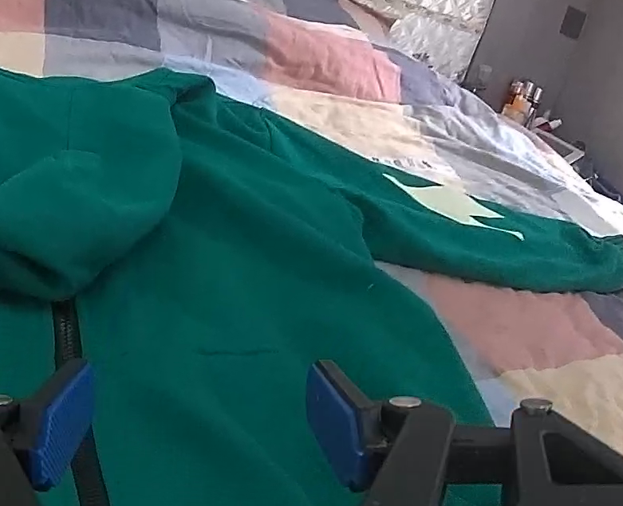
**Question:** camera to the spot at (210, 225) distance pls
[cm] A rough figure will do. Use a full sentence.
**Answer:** The spot at (210, 225) sits 42 centimetres from the camera.

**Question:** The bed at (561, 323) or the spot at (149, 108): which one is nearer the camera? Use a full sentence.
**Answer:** Looking at the bed at (561, 323) and the spot at (149, 108), the camera sits closer to the spot at (149, 108).

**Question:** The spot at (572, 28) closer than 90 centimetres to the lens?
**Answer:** No

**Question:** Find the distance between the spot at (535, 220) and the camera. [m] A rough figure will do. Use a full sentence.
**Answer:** Measured from the camera, the spot at (535, 220) is 0.74 metres away.

